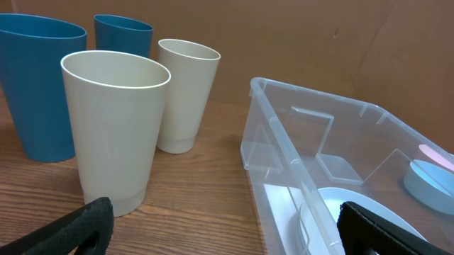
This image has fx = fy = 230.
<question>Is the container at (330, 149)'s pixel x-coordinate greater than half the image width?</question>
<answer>Yes.</answer>
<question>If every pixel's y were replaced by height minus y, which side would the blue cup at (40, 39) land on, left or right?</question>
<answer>Left.</answer>
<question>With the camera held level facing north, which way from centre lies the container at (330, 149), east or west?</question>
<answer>East.</answer>
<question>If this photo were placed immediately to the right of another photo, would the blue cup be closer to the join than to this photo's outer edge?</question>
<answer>Yes.</answer>
